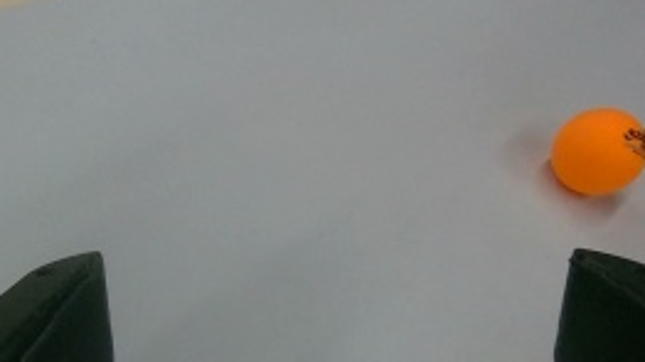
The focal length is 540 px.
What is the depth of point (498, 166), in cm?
26.4
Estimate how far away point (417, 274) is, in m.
0.22
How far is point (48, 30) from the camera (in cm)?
27.0
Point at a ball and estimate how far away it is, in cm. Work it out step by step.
Pixel: (601, 153)
Opposite edges: (598, 109), (598, 198)
Size in pixels = 198 - 109 = 89 px
True size: about 4.0 cm
Distance = focal length * true size / size in pixels = 540 * 4.0 / 89 = 24.3 cm
